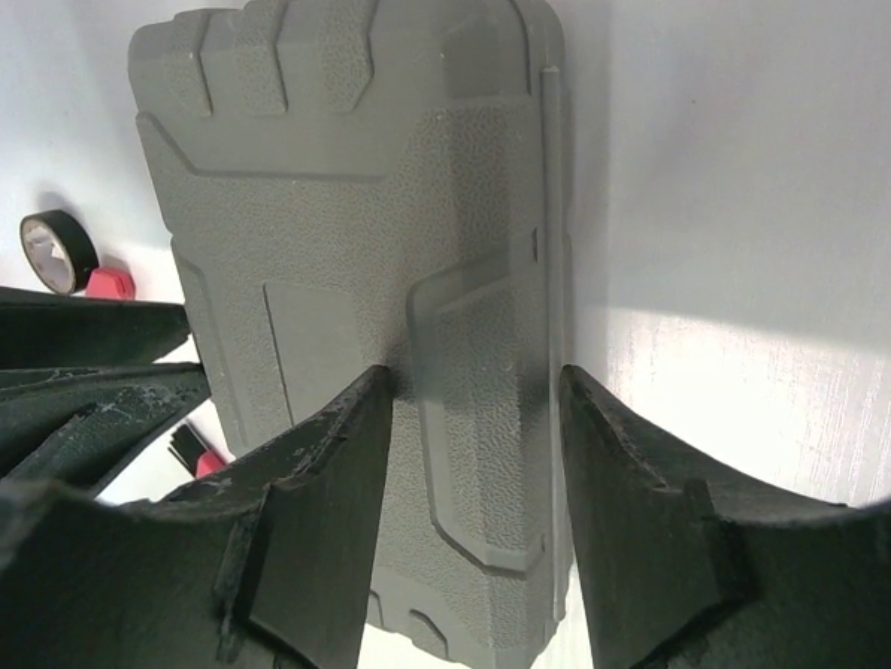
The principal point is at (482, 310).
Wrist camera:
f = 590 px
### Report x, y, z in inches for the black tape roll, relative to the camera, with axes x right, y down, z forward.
(-8.3, -1.2, 11.2)

